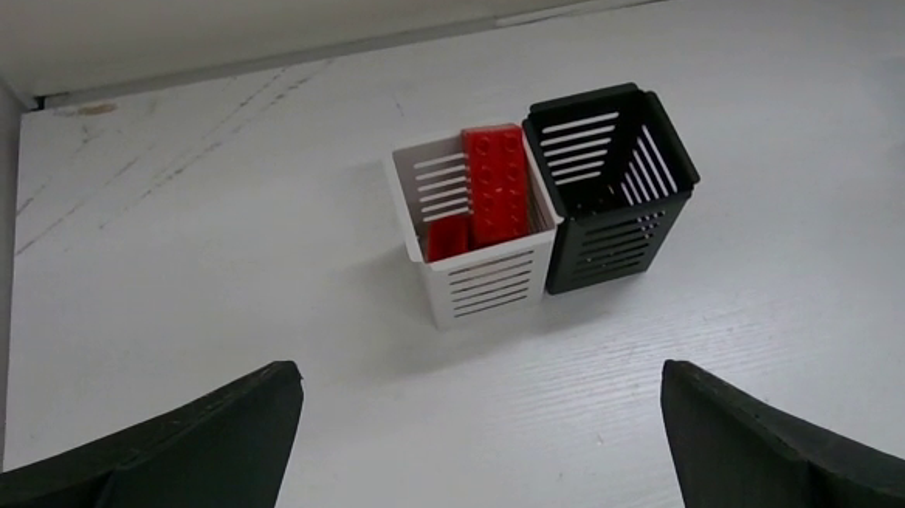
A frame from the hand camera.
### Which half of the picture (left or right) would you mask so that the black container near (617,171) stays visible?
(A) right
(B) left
(B) left

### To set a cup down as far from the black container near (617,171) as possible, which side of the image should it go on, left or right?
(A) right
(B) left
(B) left

